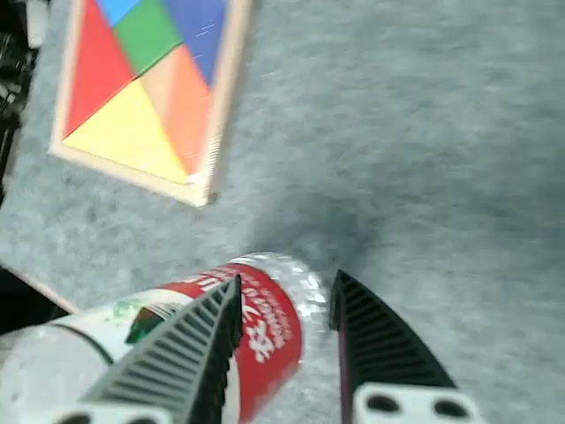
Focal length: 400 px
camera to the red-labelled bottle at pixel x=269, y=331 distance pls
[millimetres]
153 millimetres
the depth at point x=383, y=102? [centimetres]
18.3 centimetres
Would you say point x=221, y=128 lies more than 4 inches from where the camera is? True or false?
true
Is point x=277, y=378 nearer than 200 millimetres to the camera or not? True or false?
true
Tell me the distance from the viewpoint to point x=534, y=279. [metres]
0.179 metres
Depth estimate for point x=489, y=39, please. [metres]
0.167 metres
